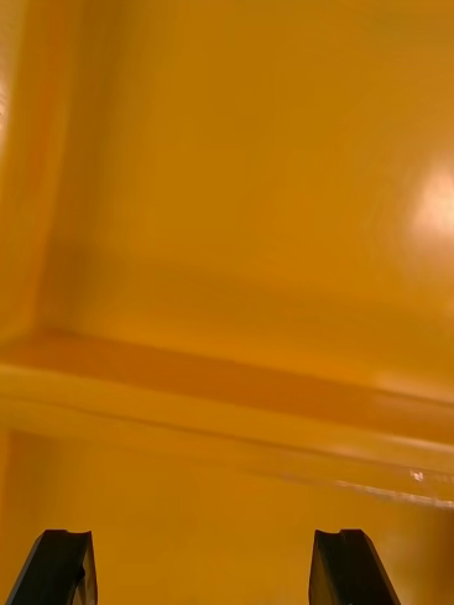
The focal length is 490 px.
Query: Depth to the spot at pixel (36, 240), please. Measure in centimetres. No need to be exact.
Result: 26 centimetres or so.
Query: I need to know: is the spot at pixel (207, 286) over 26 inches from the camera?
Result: No.
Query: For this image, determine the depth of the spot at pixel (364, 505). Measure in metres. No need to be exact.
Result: About 0.30 metres.
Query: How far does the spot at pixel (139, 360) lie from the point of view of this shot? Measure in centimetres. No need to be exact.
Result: Close to 26 centimetres.
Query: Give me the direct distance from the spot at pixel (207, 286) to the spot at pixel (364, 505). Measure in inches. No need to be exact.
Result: Best guess: 7 inches.
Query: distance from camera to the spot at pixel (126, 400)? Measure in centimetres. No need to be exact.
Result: Estimated at 22 centimetres.
